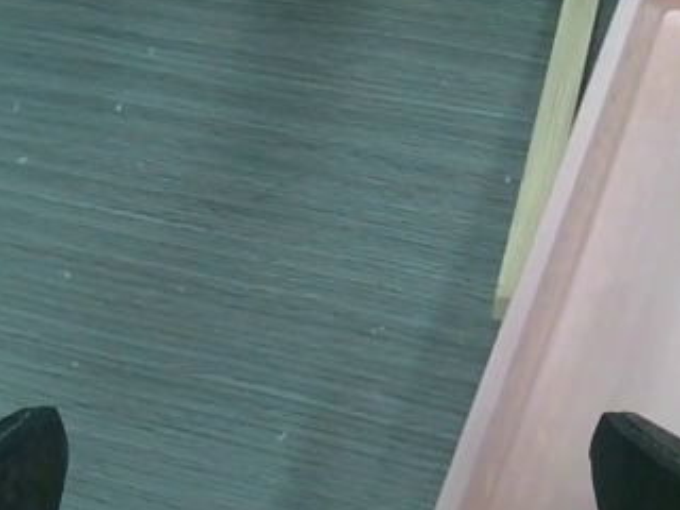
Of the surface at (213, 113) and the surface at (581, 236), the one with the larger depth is the surface at (213, 113).
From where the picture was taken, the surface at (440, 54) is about thirty-five centimetres away.
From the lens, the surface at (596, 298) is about thirty-one centimetres away.
